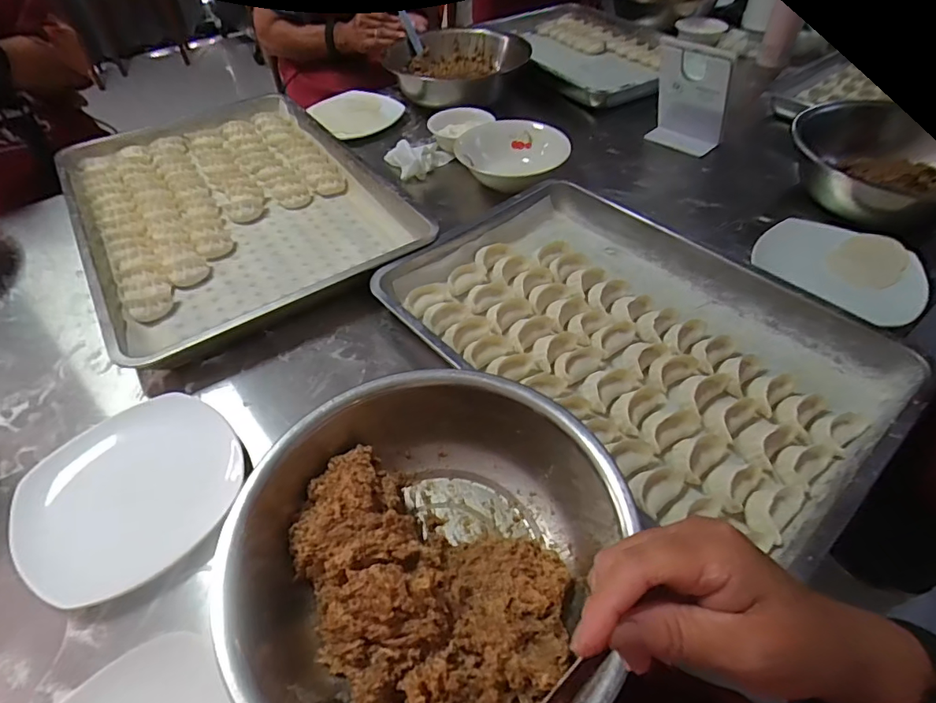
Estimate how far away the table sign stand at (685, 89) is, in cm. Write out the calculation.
Endpoints: (700, 43), (678, 151)
Real size ~ 17.4 cm
Size in pixels = sqrt((700 - 678)**2 + (151 - 43)**2) = 110 px
Focal length ~ 510 px
Distance = focal length * real size / size in pixels = 510 * 17.4 / 110 = 80.7 cm
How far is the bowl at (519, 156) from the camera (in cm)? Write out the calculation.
Endpoints: (453, 152), (571, 152)
Real size ~ 18.6 cm
Size in pixels = 571 - 453 = 118 px
Distance = focal length * real size / size in pixels = 510 * 18.6 / 118 = 80.4 cm
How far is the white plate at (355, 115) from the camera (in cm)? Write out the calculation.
Endpoints: (323, 127), (400, 102)
Real size ~ 15.3 cm
Size in pixels = sqrt((400 - 323)**2 + (127 - 102)**2) = 81 px
Distance = focal length * real size / size in pixels = 510 * 15.3 / 81 = 96.3 cm
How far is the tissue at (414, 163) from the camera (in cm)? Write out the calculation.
Endpoints: (383, 157), (454, 157)
Real size ~ 11.6 cm
Size in pixels = 454 - 383 = 71 px
Distance = focal length * real size / size in pixels = 510 * 11.6 / 71 = 83.3 cm
